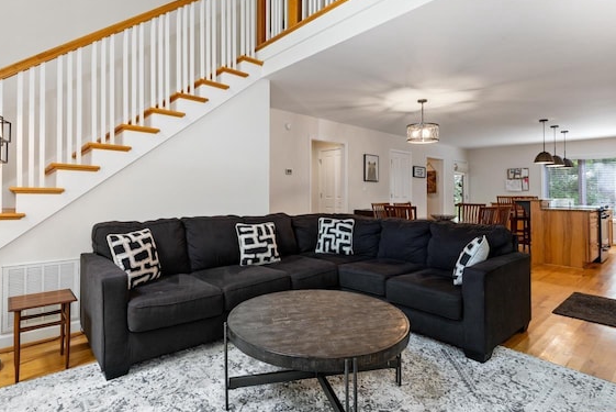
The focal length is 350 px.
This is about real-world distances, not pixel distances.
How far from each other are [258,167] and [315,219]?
919 millimetres

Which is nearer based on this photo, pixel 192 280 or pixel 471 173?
pixel 192 280

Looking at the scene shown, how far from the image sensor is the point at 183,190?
3.49m

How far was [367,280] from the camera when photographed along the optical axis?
294 cm

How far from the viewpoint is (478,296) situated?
2289 millimetres

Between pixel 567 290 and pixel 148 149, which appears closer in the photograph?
pixel 148 149

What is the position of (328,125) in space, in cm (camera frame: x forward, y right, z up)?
(614, 36, 142)

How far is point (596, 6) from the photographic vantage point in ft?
8.08

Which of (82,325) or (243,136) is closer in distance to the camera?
(82,325)

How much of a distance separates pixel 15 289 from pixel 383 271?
2.84m

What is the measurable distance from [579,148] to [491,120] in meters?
3.79

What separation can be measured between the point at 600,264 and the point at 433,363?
197 inches

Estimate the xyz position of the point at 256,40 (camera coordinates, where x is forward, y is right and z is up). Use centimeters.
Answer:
(414, -62, 198)

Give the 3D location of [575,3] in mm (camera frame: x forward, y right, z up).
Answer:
(2437, 1840, 1390)

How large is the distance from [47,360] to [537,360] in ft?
10.9

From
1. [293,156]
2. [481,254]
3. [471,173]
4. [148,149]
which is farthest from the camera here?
[471,173]

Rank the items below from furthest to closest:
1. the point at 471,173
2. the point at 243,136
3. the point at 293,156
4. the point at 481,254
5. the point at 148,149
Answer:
the point at 471,173 → the point at 293,156 → the point at 243,136 → the point at 148,149 → the point at 481,254

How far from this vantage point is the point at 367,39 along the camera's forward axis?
9.91 ft

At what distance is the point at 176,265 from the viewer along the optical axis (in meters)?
2.86

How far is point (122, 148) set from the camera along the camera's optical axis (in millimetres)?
3004

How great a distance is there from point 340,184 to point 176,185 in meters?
3.56

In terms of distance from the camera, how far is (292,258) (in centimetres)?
341

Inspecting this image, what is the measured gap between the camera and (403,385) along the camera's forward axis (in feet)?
6.60
